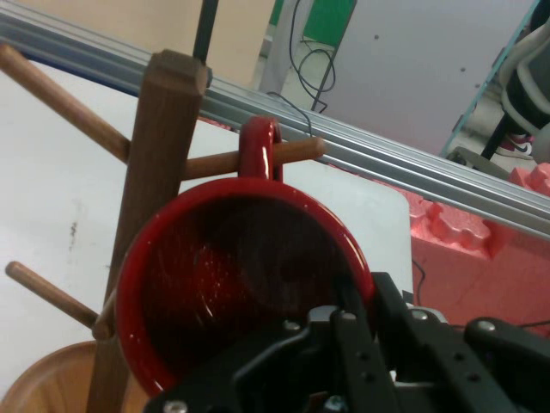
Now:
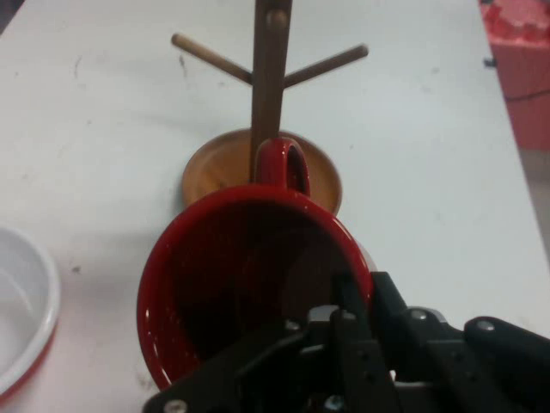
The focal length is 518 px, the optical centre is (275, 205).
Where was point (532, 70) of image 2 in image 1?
[464, 275]
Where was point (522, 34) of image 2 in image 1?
[458, 240]
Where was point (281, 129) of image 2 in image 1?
hidden
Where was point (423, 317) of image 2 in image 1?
on the gripper
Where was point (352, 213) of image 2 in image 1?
out of view
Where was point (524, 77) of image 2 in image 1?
[456, 280]
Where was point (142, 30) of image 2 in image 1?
[43, 182]
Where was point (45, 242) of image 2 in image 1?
out of view
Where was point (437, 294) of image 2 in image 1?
out of view
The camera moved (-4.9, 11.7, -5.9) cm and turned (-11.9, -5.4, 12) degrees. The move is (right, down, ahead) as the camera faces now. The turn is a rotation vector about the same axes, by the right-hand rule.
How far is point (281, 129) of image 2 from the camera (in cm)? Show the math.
Match in image 1: hidden, so can't triangulate
Depth by eye ≈ 55.4 cm
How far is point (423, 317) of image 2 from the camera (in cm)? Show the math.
Match in image 1: it moves with the camera, so can't triangulate
Depth by eye ≈ 14.5 cm
